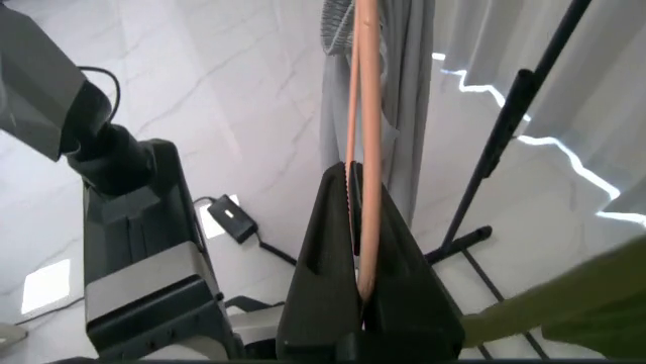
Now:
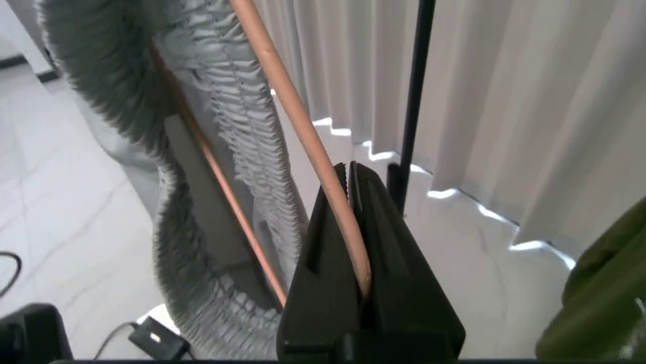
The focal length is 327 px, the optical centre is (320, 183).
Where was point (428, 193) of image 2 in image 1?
[520, 137]
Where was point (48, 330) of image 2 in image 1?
[171, 161]
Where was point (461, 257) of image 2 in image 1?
[541, 208]
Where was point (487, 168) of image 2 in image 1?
[603, 119]
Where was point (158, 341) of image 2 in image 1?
[231, 216]
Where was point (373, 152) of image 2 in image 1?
[465, 84]
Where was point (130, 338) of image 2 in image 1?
[208, 209]
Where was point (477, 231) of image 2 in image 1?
[567, 186]
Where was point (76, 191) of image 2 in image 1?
[168, 74]
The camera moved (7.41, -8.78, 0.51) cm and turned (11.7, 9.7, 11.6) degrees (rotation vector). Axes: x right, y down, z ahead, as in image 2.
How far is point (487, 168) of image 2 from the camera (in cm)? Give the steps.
Same point in image 1: (603, 119)
Lens distortion: too large to triangulate
Estimated depth: about 126.5 cm
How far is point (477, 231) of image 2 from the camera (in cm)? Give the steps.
Same point in image 1: (567, 186)
Lens distortion: small
Corrected for the turn = (567, 186) rotated by (-11.7, -9.7, -11.6) degrees = (493, 209)
Parallax in y = 209 - 231 = -22 px
Pixels from centre = 209 - 183 = 26 px
Depth = (focal length * move down - pixels from centre * move ahead) / parallax = (327 * (-8.78) - 26 * 0.51) / (-22) = (-2871.06 - 13.26) / (-22) = -2884.32 / (-22) = 131.1 cm
